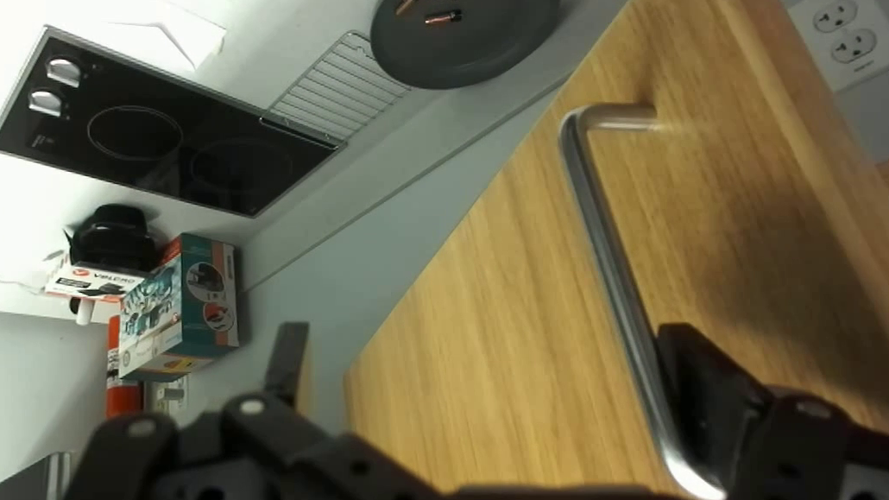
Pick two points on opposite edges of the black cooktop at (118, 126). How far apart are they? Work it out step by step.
Actual size: about 48.4 cm
Edge pixels: (19, 87), (285, 192)
Size in pixels = sqrt((285 - 19)^2 + (192 - 87)^2) = 286 px
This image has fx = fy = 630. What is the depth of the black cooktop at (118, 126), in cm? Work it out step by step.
Distance = focal length * actual size / size in pixels = 630 * 48.4 / 286 = 106.6 cm
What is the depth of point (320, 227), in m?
1.234
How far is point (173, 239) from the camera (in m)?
1.337
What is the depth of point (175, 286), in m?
1.287
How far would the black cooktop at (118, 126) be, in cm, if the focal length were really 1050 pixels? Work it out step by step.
Distance = focal length * actual size / size in pixels = 1050 * 48.4 / 286 = 177.7 cm
